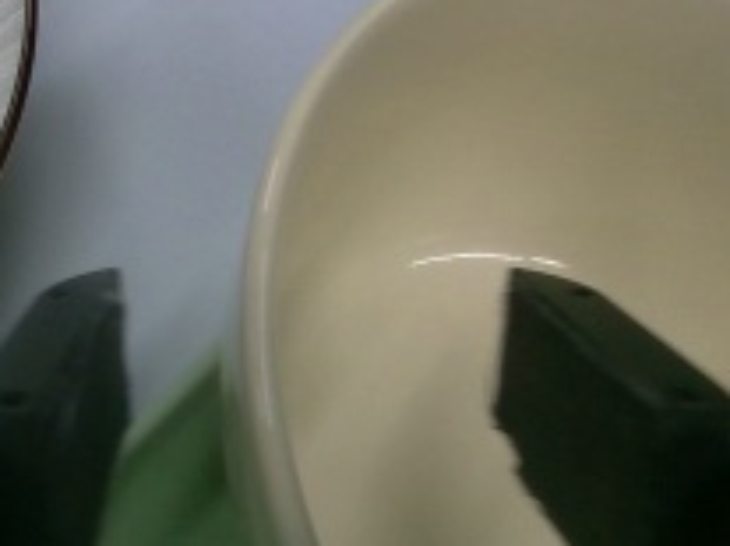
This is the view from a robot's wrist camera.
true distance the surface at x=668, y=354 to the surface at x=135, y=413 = 3.2 in
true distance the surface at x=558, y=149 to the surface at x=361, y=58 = 2.3 in
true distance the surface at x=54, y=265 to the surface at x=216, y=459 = 1.7 in
